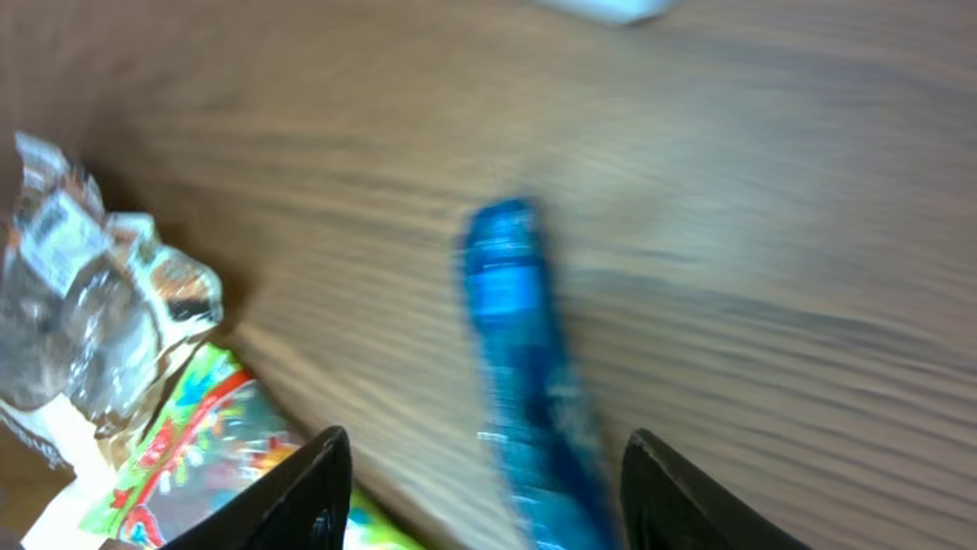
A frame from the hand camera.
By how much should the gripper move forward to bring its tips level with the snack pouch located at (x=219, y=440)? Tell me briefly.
Looks like 12.5 cm.

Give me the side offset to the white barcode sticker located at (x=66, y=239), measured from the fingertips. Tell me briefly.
That's 23.1 cm to the left.

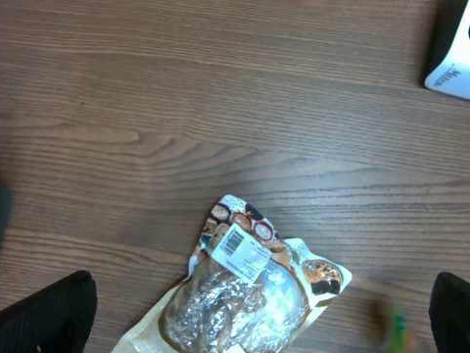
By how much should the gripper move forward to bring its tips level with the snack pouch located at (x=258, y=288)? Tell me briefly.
Looks like 15.4 cm.

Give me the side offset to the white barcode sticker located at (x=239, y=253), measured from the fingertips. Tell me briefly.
That's 2.0 cm to the left.

